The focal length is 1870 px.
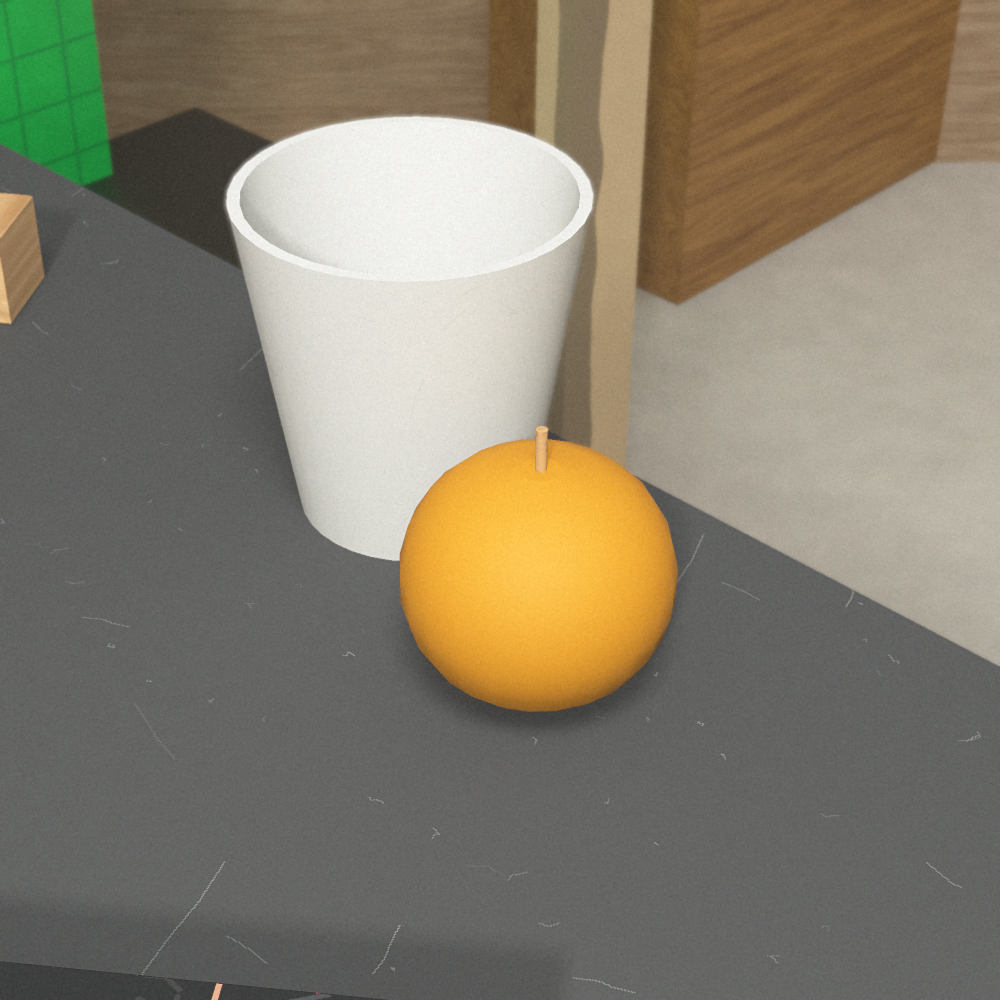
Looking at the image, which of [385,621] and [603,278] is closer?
[385,621]

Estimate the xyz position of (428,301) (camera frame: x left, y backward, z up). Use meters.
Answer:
(0.016, -0.407, 0.043)

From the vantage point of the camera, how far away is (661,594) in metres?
0.397

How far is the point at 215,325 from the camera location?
1.821ft

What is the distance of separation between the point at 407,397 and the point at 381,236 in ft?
0.237

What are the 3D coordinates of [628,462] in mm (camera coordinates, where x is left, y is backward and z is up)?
(-142, -2074, 41)

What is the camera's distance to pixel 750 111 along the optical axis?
2.290 metres

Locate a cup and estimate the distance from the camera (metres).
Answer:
(406,341), 0.414 metres

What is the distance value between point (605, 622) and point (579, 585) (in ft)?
0.033

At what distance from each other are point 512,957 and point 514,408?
135 mm

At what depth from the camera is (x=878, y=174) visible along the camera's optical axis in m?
2.591

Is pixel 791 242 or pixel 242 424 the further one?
pixel 791 242

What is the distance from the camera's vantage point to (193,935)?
0.365 meters

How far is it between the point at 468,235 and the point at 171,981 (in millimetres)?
226

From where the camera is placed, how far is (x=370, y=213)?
47.8cm

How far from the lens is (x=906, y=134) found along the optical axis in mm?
2602

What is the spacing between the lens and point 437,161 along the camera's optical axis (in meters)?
0.473

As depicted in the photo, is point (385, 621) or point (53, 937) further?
point (385, 621)
